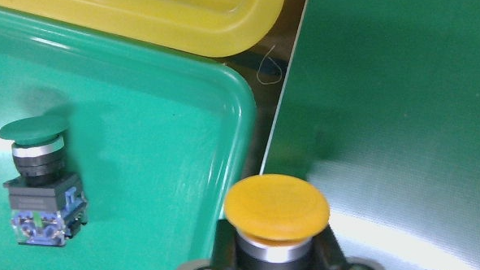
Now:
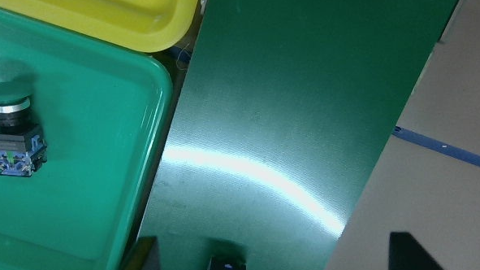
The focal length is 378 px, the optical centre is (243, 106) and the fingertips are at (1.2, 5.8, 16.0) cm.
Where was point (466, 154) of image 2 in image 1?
out of view
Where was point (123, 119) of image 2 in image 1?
[186, 160]
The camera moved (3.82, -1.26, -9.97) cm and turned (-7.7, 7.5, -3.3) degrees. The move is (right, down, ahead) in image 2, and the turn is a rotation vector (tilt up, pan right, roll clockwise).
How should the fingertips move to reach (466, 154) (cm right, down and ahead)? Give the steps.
In image 1: out of view, so can't triangulate
Depth ≈ 34.7 cm
Right of the camera = (x - centre x) × depth / focal length = (466 - 243) × 34.7 / 378 = 20.5 cm
Down from the camera = (y - centre y) × depth / focal length = (154 - 106) × 34.7 / 378 = 4.4 cm
Offset = (right, down, depth) - fingertips = (20.5, 4.4, 34.7) - (1.2, 5.8, 16.0) = (19.3, -1.4, 18.7) cm
Between the fingers? no
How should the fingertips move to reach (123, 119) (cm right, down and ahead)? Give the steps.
In image 1: (186, 160)
Lens distortion: small
Without the rotation = (186, 160) rotated by (7.7, -7.5, 3.3) degrees = (133, 105)
Parallax in y = 105 - 119 = -14 px
Pixels from centre = 105 - 106 = -1 px
Depth = (focal length × move down - pixels from centre × move ahead) / parallax = (378 × (-1.26) - (-1) × (-9.97)) / (-14) = (-476.28 - 9.97) / (-14) = -486.25 / (-14) = 34.7 cm
Right of the camera = (x - centre x) × depth / focal length = (123 - 243) × 34.7 / 378 = -11.0 cm
Down from the camera = (y - centre y) × depth / focal length = (119 - 106) × 34.7 / 378 = 1.2 cm
Offset = (right, down, depth) - fingertips = (-11.0, 1.2, 34.7) - (1.2, 5.8, 16.0) = (-12.2, -4.6, 18.7) cm
Between the fingers? no
